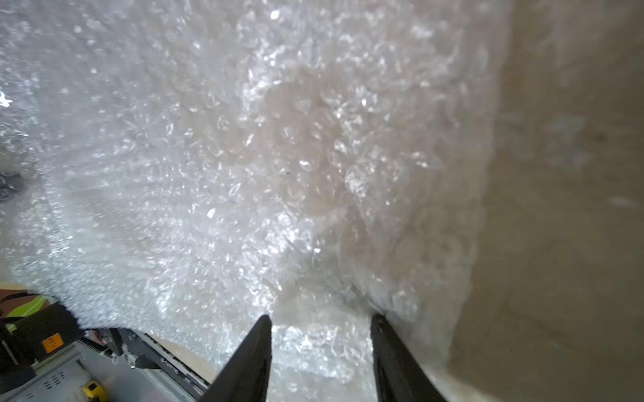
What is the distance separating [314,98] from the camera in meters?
0.069

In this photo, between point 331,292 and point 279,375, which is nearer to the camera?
point 331,292

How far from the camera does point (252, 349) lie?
0.073 m

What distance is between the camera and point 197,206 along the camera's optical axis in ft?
0.373

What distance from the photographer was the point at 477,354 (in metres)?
0.080

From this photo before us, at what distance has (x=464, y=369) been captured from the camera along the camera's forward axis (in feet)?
0.274

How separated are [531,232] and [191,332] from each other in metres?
0.203

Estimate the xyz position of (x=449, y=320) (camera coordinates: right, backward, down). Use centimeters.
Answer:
(4.6, -8.0, 4.0)

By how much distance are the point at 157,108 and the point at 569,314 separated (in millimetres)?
162

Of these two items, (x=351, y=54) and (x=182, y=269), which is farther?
(x=182, y=269)

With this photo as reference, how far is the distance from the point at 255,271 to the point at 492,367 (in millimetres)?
102

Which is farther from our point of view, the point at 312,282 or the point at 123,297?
the point at 123,297

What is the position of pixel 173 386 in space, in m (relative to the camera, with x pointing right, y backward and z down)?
(-0.177, -0.272, 0.209)

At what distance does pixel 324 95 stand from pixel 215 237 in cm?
9.0

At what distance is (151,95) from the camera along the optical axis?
3.92 inches

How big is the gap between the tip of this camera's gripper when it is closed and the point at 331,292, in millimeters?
14

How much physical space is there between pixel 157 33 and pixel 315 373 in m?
0.162

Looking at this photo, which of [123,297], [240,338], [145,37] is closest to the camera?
[145,37]

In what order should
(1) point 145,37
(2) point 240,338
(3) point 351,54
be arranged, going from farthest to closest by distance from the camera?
(2) point 240,338 > (1) point 145,37 > (3) point 351,54

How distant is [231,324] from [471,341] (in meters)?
0.129

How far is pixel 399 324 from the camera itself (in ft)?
0.294

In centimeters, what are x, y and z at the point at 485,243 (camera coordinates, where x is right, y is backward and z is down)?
(5.0, -6.8, 1.2)

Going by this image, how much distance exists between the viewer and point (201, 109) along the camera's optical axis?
0.295 feet

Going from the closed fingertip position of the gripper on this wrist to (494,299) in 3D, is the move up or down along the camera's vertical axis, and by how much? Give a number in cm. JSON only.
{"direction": "up", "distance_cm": 2.1}

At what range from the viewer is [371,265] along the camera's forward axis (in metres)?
0.087

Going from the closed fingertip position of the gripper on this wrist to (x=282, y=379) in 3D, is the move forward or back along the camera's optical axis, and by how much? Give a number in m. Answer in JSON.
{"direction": "forward", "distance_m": 0.039}

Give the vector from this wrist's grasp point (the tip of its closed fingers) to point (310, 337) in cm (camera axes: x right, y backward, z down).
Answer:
(-0.6, -2.0, 1.5)
